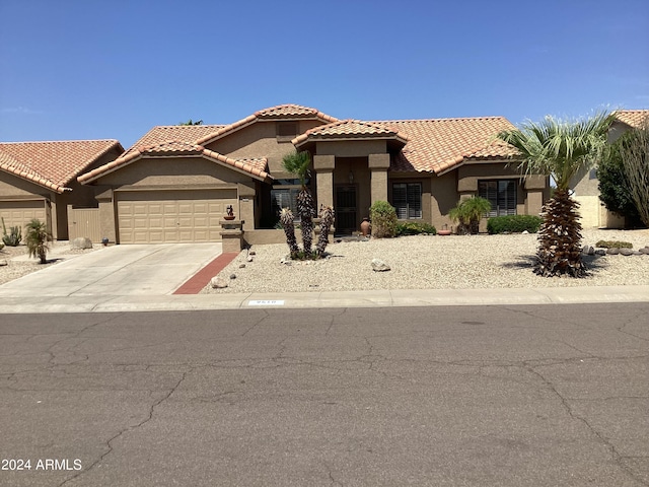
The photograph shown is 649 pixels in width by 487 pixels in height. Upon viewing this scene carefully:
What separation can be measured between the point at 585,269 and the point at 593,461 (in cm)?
1096

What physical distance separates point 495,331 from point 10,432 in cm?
655

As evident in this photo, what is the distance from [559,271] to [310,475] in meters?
11.2

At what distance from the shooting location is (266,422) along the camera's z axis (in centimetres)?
494

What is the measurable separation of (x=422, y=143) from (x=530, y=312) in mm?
18533

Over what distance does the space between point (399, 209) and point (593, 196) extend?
402 inches

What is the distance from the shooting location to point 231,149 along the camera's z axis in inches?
1005

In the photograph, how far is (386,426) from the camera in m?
4.80

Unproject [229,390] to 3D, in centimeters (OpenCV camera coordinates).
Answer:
(-103, 159, 588)

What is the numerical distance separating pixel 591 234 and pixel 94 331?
18740mm

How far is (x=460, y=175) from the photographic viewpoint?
23891 millimetres

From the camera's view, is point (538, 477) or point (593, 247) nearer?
point (538, 477)

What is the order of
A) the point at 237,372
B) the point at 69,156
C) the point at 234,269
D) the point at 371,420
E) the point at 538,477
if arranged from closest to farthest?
the point at 538,477, the point at 371,420, the point at 237,372, the point at 234,269, the point at 69,156

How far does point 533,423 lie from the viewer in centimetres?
479

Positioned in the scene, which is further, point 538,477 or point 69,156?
point 69,156

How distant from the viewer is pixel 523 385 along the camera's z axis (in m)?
5.81

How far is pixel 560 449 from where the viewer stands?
14.0ft

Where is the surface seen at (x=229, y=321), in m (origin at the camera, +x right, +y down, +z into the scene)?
(-1.72, 1.40, 9.82)

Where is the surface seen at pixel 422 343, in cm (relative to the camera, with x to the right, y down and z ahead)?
(140, 143, 774)

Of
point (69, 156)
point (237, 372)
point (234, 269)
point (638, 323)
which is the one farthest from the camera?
point (69, 156)

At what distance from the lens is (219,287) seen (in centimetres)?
1340

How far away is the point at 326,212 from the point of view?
56.4 feet
